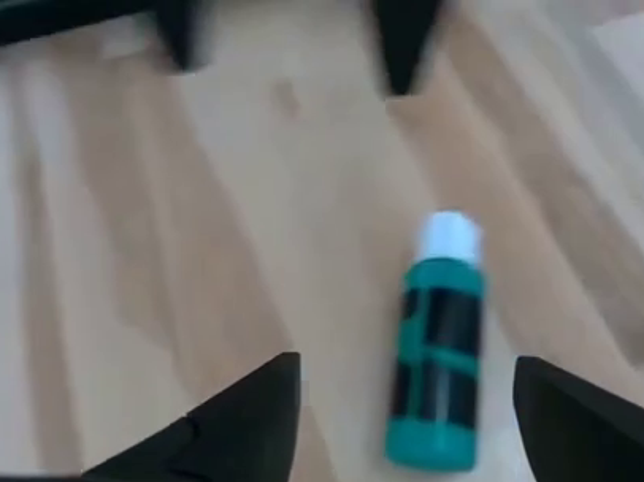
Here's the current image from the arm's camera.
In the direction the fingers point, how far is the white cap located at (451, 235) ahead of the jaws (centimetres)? Approximately 10.6 cm.
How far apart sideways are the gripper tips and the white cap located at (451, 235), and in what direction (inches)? Looks like 1.0 in right.
